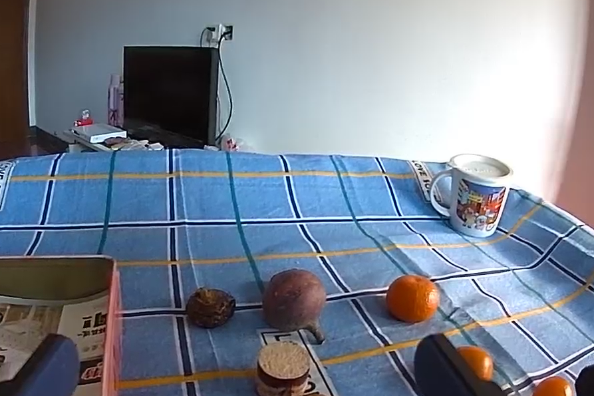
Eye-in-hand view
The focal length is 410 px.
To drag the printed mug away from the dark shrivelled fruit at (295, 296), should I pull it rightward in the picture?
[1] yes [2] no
1

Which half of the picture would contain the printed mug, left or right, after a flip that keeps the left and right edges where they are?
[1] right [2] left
1

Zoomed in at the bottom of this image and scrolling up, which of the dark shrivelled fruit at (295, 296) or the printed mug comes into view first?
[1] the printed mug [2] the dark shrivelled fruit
2

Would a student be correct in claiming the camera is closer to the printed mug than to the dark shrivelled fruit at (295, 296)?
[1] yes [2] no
2

